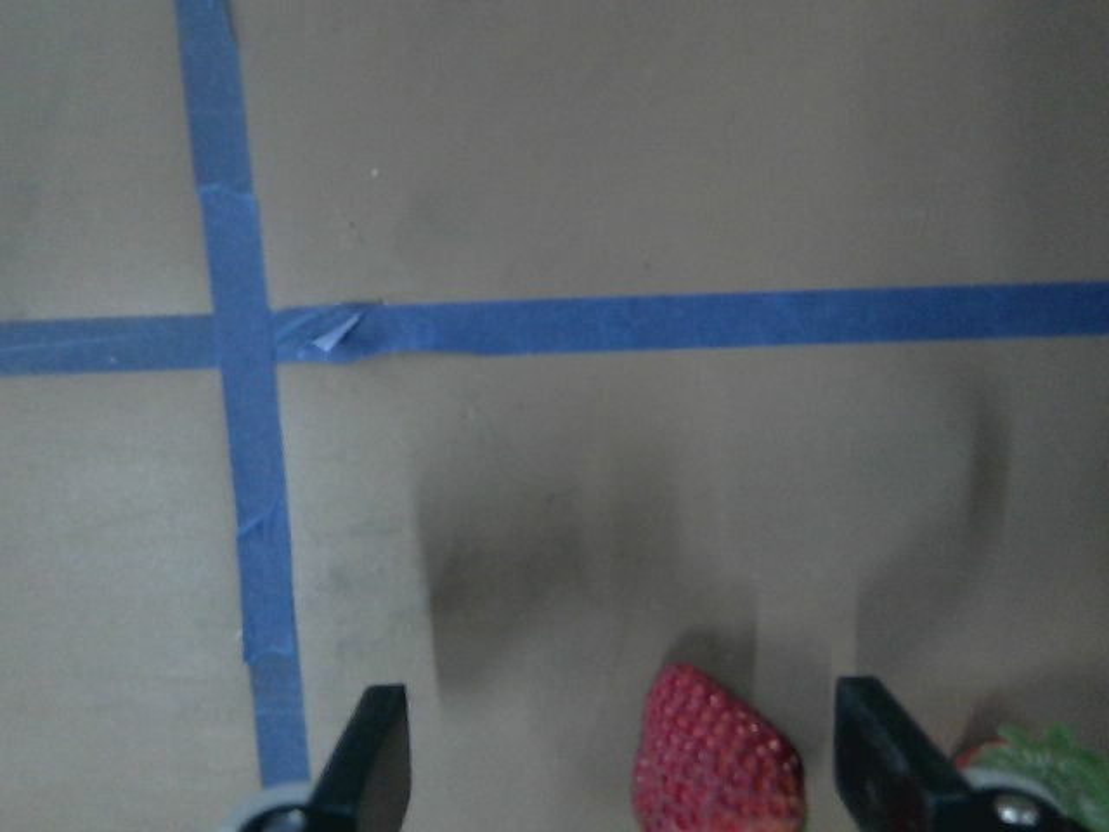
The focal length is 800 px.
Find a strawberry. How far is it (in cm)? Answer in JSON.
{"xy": [718, 770], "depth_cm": 13.9}
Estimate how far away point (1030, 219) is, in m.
0.14
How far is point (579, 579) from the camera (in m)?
0.16
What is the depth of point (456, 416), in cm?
15.0
